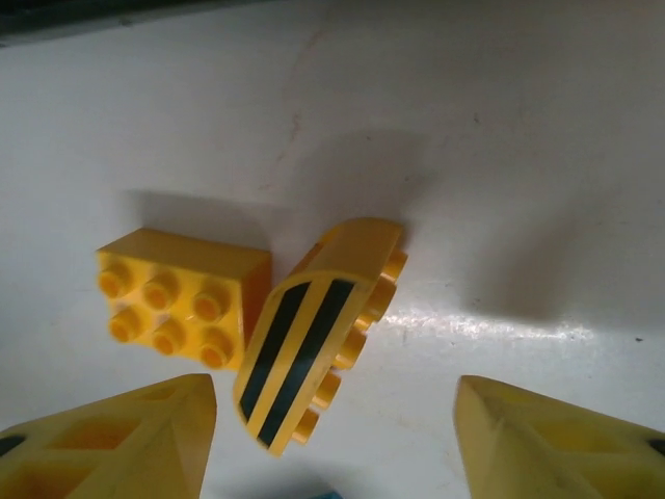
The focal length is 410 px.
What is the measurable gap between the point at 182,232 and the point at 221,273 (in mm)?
30

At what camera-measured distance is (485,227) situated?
0.10m

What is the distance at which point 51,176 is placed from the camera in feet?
0.46

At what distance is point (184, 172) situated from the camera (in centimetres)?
12.1

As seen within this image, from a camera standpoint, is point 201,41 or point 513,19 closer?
point 513,19

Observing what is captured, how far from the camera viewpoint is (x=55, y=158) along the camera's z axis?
135mm

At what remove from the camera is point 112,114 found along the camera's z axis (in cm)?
12.1

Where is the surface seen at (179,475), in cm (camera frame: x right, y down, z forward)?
(-2.8, 4.1, 7.4)

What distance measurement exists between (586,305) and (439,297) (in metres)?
0.04

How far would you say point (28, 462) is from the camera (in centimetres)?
5.8

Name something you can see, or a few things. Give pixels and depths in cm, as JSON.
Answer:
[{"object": "counter", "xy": [520, 156], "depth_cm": 9.1}, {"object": "striped yellow-and-black lego", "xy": [307, 338], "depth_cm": 9.0}, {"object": "plain yellow lego", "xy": [182, 296], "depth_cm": 11.4}]

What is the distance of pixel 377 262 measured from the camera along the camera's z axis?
8.8 centimetres

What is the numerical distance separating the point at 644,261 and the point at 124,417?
112 mm

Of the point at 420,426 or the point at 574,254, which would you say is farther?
the point at 420,426

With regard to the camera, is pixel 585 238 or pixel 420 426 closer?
pixel 585 238

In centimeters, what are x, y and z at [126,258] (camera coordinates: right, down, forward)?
(-5.9, 0.3, 11.6)

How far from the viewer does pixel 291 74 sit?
0.326ft

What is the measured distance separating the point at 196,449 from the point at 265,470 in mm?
97
